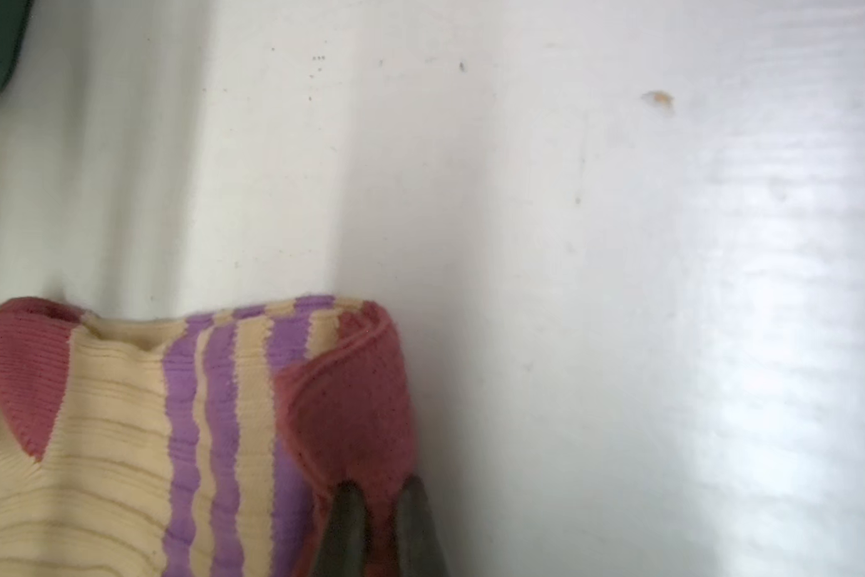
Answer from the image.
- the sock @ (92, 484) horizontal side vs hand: left
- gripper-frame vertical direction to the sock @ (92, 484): down
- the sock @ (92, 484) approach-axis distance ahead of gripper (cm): 4
